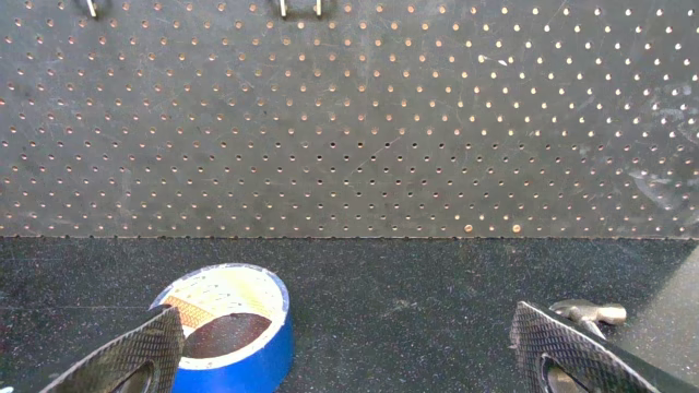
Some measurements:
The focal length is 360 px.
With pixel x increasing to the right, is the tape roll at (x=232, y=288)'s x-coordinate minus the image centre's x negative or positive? negative
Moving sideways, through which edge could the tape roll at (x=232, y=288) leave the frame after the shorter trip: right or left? left
